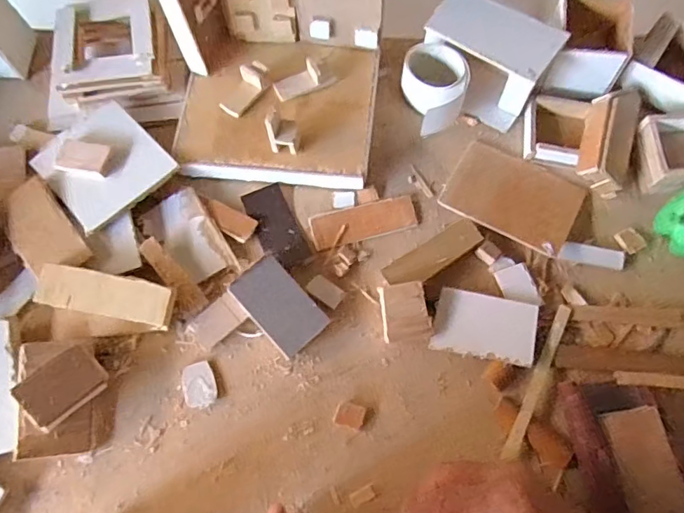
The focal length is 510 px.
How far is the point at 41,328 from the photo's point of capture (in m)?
0.420

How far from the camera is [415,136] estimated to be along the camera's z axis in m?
0.483

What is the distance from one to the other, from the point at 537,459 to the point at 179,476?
10.45 inches

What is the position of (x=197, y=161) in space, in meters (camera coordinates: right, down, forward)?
(-0.127, -0.083, 0.450)

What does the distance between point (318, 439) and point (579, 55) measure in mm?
396

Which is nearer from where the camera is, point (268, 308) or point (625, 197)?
point (268, 308)

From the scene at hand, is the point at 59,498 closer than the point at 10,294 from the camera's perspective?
Yes

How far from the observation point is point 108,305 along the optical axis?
1.311 ft

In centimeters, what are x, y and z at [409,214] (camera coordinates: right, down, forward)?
(6.0, -3.7, 45.2)

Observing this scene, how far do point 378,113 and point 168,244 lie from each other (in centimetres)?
22.8

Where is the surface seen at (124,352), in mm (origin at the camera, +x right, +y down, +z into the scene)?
(-174, 77, 410)

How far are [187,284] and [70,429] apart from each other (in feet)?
0.445

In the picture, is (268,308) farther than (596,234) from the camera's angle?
No

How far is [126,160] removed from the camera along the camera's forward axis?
1.450ft

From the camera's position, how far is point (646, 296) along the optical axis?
16.85 inches

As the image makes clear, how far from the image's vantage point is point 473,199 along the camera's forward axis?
1.466 feet

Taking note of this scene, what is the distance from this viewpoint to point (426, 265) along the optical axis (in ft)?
1.391

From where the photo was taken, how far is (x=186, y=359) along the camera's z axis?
1.338 feet

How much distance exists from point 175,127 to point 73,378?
0.230 m

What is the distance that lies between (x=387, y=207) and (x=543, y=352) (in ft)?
0.574

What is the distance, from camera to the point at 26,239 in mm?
420
